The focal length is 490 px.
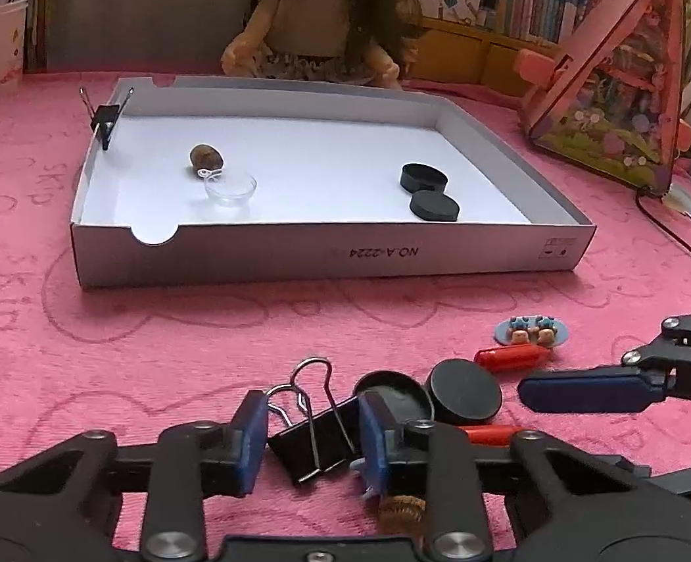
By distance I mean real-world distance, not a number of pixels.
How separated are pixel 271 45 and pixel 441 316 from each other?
369 mm

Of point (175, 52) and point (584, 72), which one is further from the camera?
point (175, 52)

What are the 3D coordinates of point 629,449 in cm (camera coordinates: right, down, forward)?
(13.6, 7.9, 19.5)

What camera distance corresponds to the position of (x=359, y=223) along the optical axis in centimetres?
22.5

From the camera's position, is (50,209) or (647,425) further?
(50,209)

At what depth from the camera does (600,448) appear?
0.193 m

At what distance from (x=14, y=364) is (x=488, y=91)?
613 mm

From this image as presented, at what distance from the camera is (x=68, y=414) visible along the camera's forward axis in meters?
0.156

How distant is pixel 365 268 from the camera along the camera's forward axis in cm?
24.7

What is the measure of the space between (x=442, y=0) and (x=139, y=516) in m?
0.620

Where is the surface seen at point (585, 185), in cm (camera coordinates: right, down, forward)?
(24.1, -9.5, 44.3)

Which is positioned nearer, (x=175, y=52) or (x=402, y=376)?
(x=402, y=376)

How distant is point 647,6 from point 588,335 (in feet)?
1.222

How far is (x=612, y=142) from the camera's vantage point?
18.14 inches

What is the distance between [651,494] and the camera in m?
0.064

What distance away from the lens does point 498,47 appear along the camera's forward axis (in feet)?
1.914

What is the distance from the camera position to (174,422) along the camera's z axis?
6.51 inches
